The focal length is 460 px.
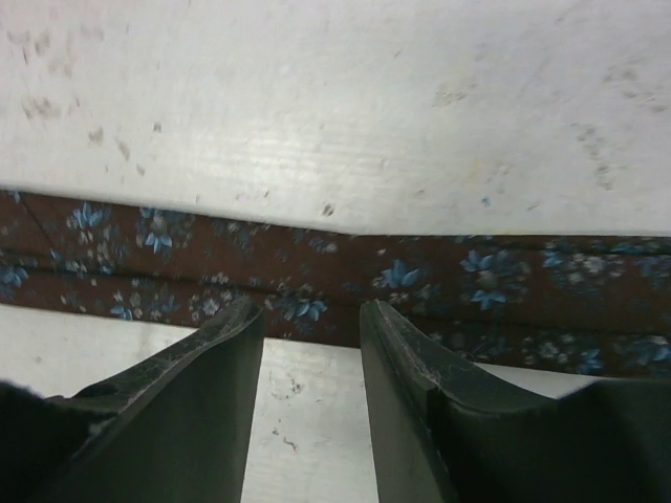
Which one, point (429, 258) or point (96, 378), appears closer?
point (429, 258)

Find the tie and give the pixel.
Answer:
(403, 283)

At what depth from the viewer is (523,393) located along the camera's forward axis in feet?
0.25

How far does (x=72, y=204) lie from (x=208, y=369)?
17.1cm

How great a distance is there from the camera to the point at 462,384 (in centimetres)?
7.8

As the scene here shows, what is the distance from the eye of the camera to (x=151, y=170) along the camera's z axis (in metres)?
0.22

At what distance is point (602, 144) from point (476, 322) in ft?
0.31

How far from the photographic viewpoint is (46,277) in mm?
223

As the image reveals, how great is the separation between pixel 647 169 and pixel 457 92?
0.09 meters

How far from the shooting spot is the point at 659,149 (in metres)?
0.20

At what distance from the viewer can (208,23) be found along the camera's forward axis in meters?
0.22

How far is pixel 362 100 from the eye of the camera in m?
0.21

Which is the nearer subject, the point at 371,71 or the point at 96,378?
the point at 371,71

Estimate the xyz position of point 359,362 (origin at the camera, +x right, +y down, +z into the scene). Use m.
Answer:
(0.011, 0.053, 0.217)

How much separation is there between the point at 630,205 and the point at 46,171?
0.28 m

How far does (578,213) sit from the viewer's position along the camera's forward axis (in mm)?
204

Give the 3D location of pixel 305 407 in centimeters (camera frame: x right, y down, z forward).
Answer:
(-1.5, 7.6, 22.1)
